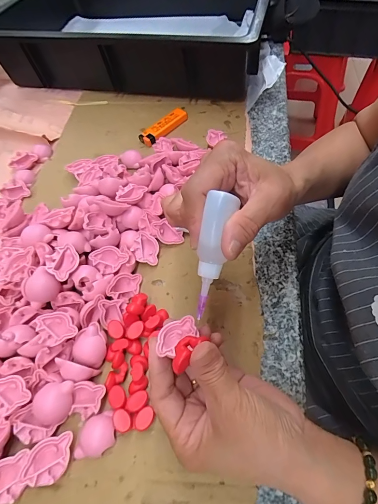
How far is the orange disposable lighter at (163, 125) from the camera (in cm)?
43.9
